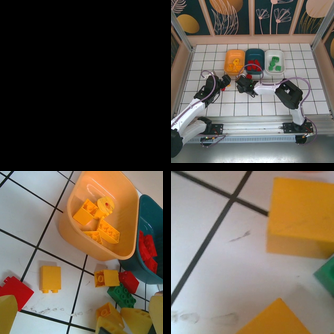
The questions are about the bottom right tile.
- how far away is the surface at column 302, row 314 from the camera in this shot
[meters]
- Looks like 0.118 meters.
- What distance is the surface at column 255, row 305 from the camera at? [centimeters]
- It's about 12.1 centimeters away.
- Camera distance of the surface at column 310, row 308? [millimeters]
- It's 119 millimeters away.
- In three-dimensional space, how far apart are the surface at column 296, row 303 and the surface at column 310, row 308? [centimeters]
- Somewhere around 0.9 centimeters.
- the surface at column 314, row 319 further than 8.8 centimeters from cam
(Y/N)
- Y.
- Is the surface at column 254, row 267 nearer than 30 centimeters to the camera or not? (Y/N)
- Y.
